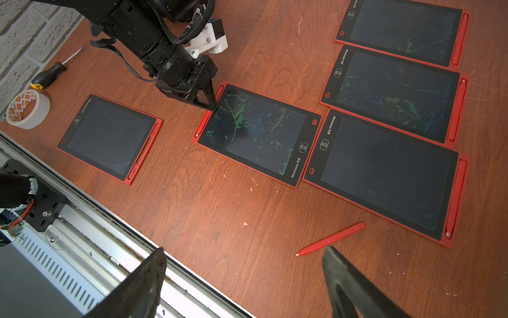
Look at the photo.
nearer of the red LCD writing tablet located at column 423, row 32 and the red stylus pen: red stylus pen
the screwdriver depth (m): 0.439
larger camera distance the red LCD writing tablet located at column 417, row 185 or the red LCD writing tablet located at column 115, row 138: red LCD writing tablet located at column 115, row 138
